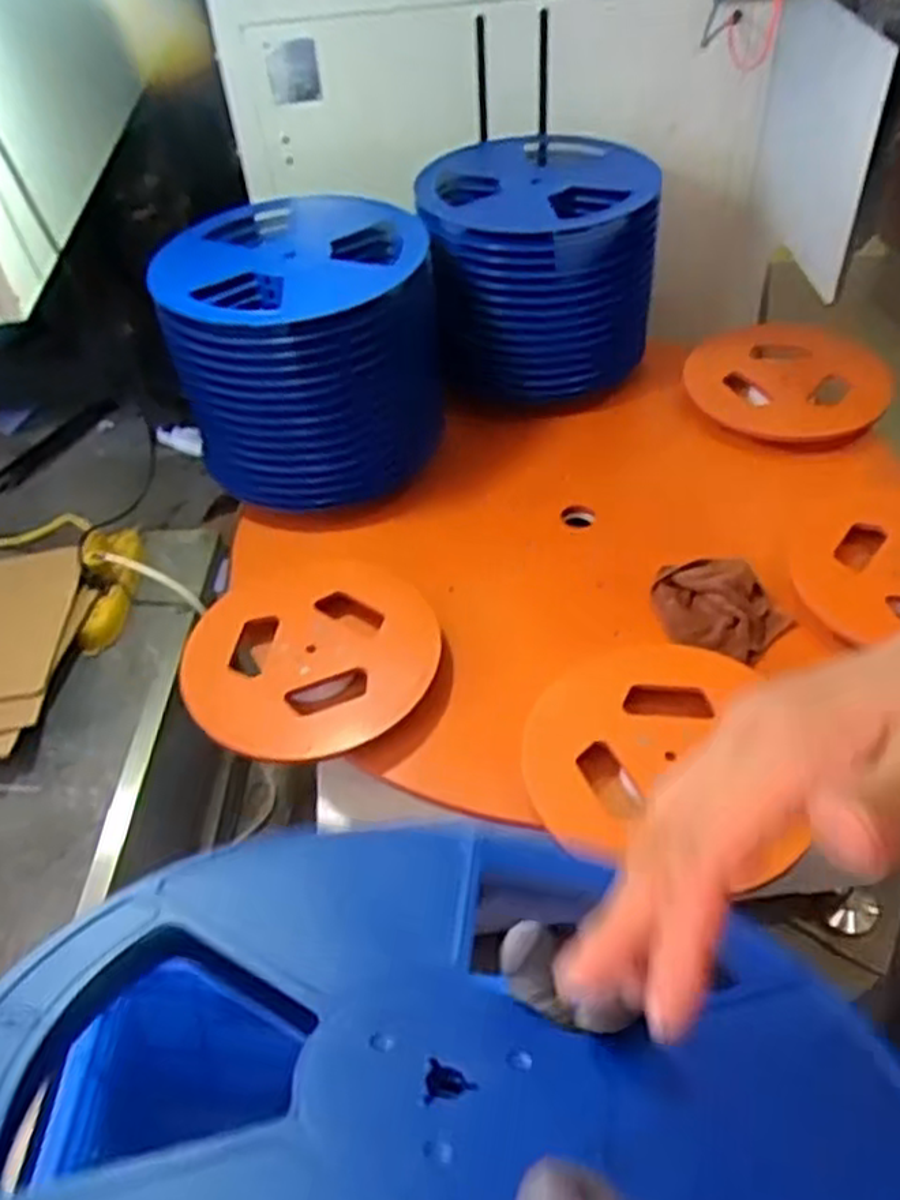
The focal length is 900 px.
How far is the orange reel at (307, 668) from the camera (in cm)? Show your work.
Edge pixels: (180, 659), (440, 659)
True size ≈ 28.2 cm
Size in the image = 440 - 180 = 260 px
Depth = focal length · true size / size in the image = 900 · 28.2 / 260 = 97.6 cm
